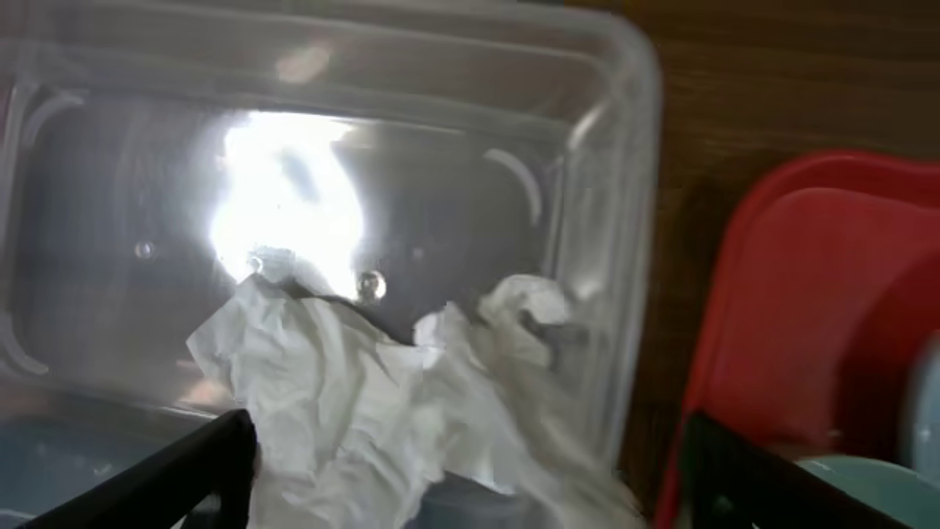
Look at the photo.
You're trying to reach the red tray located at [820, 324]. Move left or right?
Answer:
right
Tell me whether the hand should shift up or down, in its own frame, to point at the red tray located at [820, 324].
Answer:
down
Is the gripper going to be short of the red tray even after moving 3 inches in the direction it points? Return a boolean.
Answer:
true
